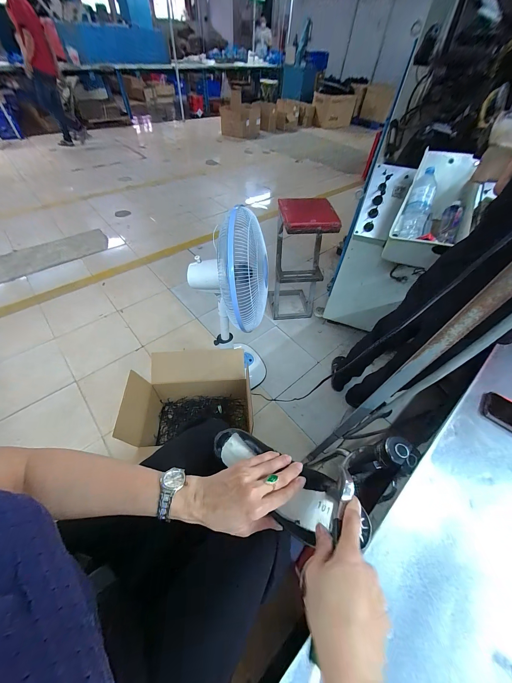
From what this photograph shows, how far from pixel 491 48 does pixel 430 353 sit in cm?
115.7

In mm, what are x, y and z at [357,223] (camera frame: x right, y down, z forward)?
(487, -563, 1150)

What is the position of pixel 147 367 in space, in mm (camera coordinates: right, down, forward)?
(-690, 163, 1525)

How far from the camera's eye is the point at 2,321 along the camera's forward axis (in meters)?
1.65

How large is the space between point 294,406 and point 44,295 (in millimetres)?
2047

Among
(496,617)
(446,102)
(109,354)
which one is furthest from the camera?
(109,354)

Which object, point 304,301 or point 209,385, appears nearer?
point 209,385

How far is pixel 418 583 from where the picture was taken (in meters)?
0.37

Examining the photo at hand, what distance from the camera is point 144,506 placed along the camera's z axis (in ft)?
0.95

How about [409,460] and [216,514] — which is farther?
[409,460]

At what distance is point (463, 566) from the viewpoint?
1.263 ft

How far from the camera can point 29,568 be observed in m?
0.17

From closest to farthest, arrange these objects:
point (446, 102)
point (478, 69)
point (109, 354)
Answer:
point (478, 69) < point (446, 102) < point (109, 354)

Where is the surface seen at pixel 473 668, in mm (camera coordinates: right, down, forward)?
(293, 439, 323)

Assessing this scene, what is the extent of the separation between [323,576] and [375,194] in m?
1.34

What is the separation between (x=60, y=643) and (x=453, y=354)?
584 mm

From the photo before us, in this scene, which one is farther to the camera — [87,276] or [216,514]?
[87,276]

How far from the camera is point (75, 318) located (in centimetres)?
170.4

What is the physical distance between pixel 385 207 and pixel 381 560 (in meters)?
1.24

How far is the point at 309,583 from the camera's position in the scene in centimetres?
22.9

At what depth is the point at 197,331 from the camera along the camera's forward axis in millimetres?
1668

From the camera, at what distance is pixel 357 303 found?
1.46 metres

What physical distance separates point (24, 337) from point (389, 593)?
2.15 m
